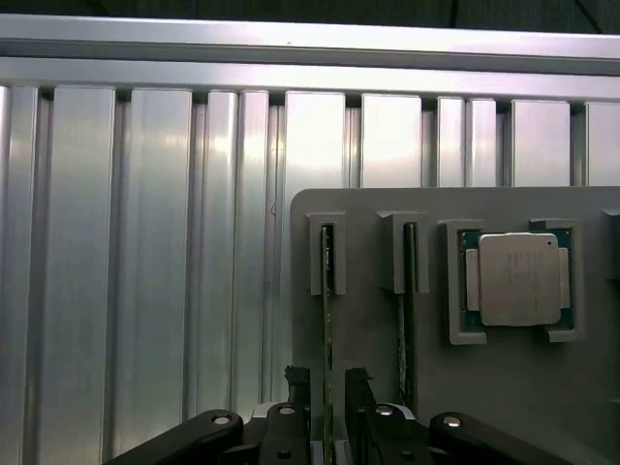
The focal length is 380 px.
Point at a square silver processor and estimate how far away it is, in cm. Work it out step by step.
Location: (517, 262)
Opposite edges: (519, 233), (519, 325)
Apparent size = 325 − 233 = 92 px
Physical size ≈ 4.3 cm
Depth = focal length × physical size / apparent size = 380 × 4.3 / 92 = 17.8 cm
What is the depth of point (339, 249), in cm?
16.6
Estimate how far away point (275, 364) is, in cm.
19.2
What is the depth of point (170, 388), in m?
0.191
